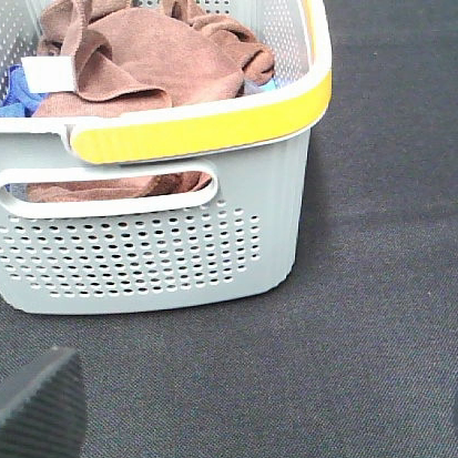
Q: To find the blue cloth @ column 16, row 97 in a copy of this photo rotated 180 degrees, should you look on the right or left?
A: right
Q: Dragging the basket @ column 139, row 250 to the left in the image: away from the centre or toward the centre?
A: away from the centre
